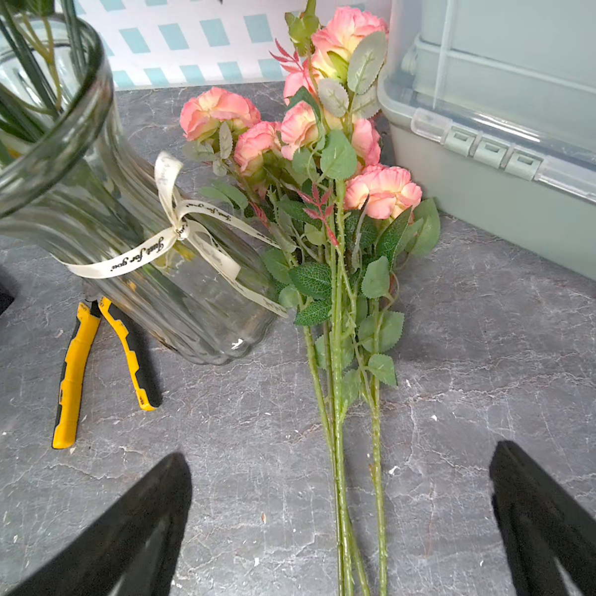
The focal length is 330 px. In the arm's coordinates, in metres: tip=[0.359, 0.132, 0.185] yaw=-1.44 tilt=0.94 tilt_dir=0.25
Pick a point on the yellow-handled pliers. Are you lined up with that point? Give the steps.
Yellow-handled pliers: pixel (88, 309)
Going straight down, the gripper lands at: (370, 474)
Error right in the image ≈ -0.269 m
Error up in the image ≈ 0.130 m
Image right, in the arm's axes = (cos(yaw), sin(yaw)) = (cos(-1.44), sin(-1.44)) = (0.130, -0.991)
Image up, in the arm's axes = (-sin(yaw), cos(yaw)) = (0.991, 0.130)
Move = error right · image right + error up · image up = -0.269 · (0.130, -0.991) + 0.130 · (0.991, 0.130) = (0.094, 0.283) m
New position = tip + move = (0.359, 0.132) + (0.094, 0.283) = (0.453, 0.415) m
Length of the move = √(0.094² + 0.283²) = 0.298 m
Lined up (within 0.02 m)? 0.298 ≥ 0.02, so no
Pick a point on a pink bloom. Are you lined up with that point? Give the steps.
Pink bloom: pixel (383, 185)
Going straight down, the gripper lands at: (370, 474)
Error right in the image ≈ 0.021 m
Error up in the image ≈ 0.191 m
Image right, in the arm's axes = (cos(yaw), sin(yaw)) = (cos(-1.44), sin(-1.44)) = (0.130, -0.991)
Image up, in the arm's axes = (-sin(yaw), cos(yaw)) = (0.991, 0.130)
Move = error right · image right + error up · image up = 0.021 · (0.130, -0.991) + 0.191 · (0.991, 0.130) = (0.192, 0.004) m
New position = tip + move = (0.359, 0.132) + (0.192, 0.004) = (0.551, 0.136) m
Length of the move = √(0.192² + 0.004²) = 0.192 m
Lined up (within 0.02 m)? 0.192 ≥ 0.02, so no
